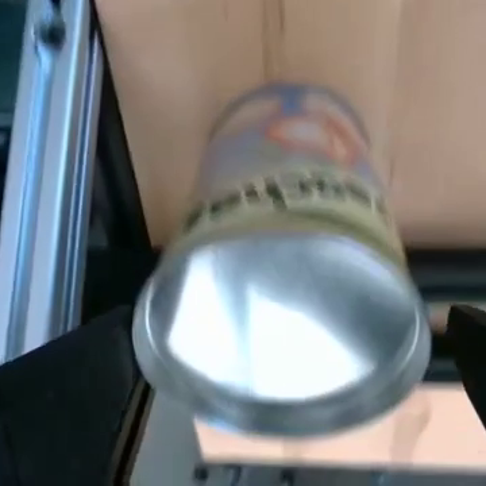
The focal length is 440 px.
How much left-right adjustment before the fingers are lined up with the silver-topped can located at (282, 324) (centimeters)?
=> About 0.6 centimetres left.
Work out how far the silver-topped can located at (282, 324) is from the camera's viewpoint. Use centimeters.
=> That's 10.3 centimetres.
